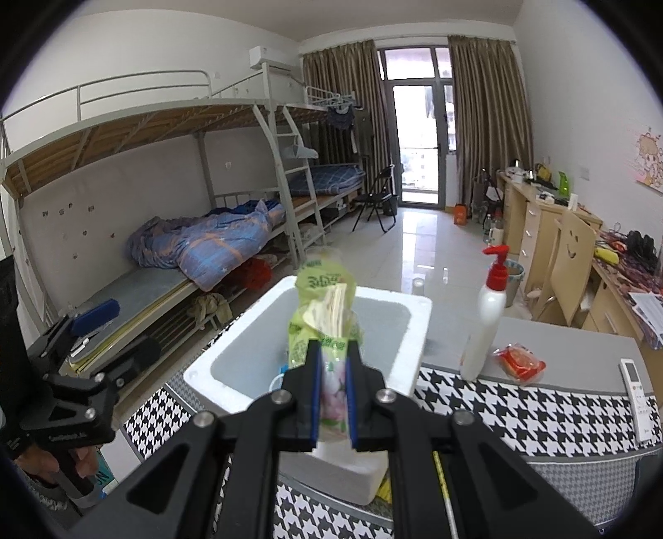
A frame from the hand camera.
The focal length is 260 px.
Compared with the foam box at pixel (x=232, y=373), is the green plastic tissue pack at pixel (x=327, y=314) closer to the camera? Write 1 for yes and 0 for no. -> 1
farther from camera: the spot at pixel (x=274, y=210) than the red packet at pixel (x=519, y=363)? Write 1 for yes and 0 for no. -> 1
Tell which is farther away: the spot at pixel (x=171, y=325) or the spot at pixel (x=424, y=119). -> spot at pixel (x=424, y=119)
I want to know how far the spot at pixel (x=426, y=77) is from the camera. In cm, please. Roughly is fine. -> 259
whats closer to the camera the spot at pixel (x=255, y=365) or the spot at pixel (x=309, y=382) -> spot at pixel (x=309, y=382)
